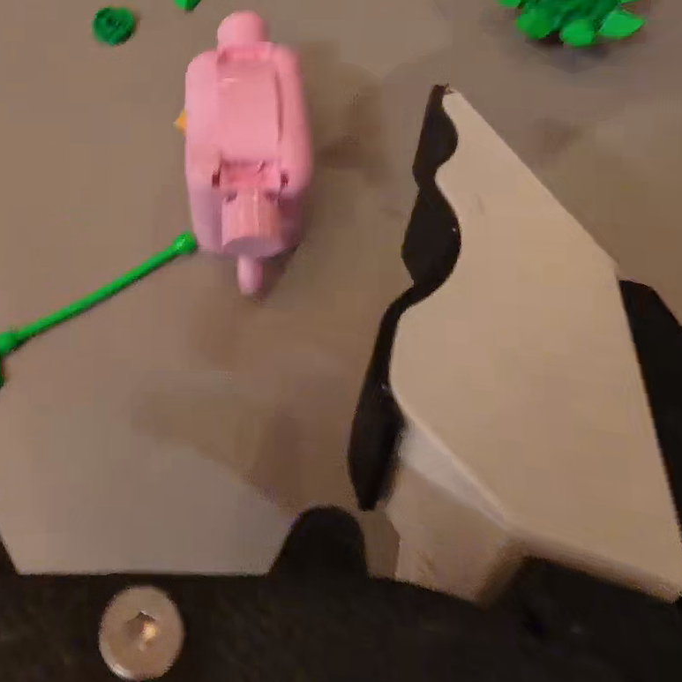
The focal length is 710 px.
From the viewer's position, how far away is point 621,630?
69mm

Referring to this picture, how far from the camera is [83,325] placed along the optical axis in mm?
214

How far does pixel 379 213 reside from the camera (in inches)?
9.37

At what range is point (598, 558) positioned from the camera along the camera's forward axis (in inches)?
2.87

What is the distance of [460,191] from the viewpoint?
10.6 cm

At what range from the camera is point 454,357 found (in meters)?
0.084

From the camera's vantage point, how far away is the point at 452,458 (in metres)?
0.076
